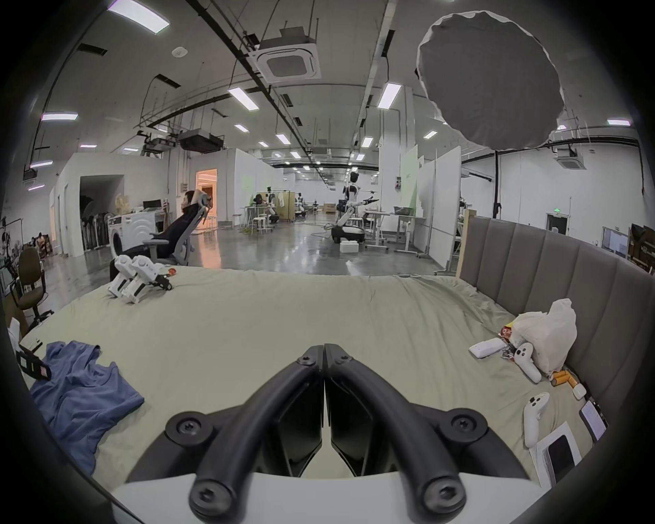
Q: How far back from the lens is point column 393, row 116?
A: 184.1 in
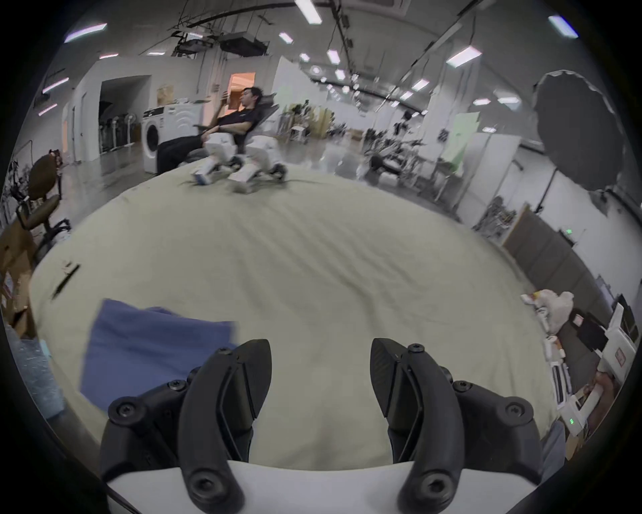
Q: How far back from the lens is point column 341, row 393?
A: 7.9 in
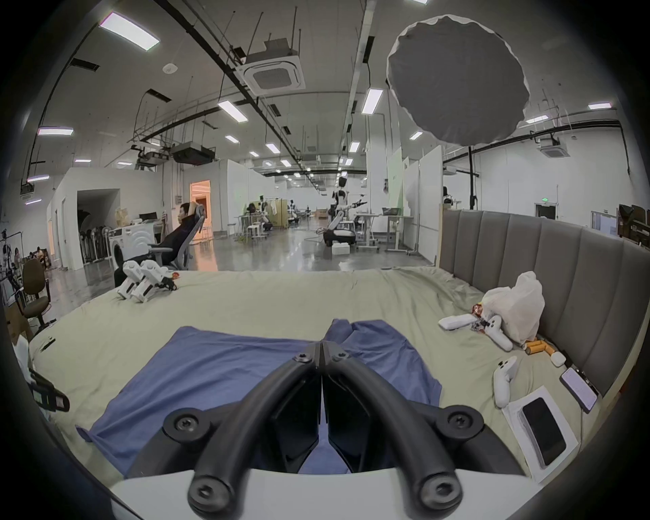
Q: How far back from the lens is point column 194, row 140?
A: 197.8 in
